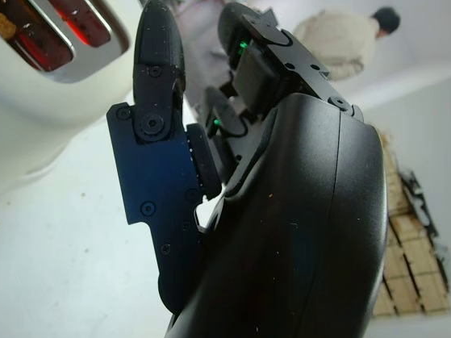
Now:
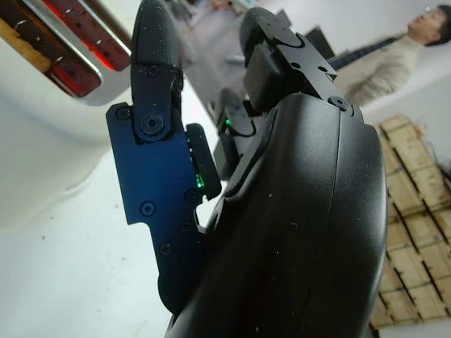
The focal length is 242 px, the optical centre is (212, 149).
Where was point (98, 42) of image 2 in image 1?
[74, 12]
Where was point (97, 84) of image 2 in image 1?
[68, 58]
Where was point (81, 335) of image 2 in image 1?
[35, 330]
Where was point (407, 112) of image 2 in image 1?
[377, 122]
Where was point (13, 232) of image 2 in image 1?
out of view
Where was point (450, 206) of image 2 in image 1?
[406, 212]
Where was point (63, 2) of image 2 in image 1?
out of view
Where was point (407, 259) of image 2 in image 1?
hidden
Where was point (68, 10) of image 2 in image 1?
out of view
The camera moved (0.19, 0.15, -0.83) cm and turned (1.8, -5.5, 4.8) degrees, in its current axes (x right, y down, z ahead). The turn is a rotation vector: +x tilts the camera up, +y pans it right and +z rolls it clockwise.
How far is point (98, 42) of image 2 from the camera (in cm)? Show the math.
Same point in image 1: (74, 12)
Lens distortion: small
Without the rotation = (74, 12) rotated by (-1.8, 5.5, -4.8) degrees = (95, 38)
Parallax in y = 38 - 42 = -4 px, too small to triangulate
Depth by eye ≈ 15.6 cm
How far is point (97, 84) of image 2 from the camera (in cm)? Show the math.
Same point in image 1: (68, 58)
Lens distortion: small
Without the rotation = (68, 58) rotated by (-1.8, 5.5, -4.8) degrees = (93, 82)
Parallax in x = 93 - 97 = -4 px, too small to triangulate
Depth by eye ≈ 14.0 cm
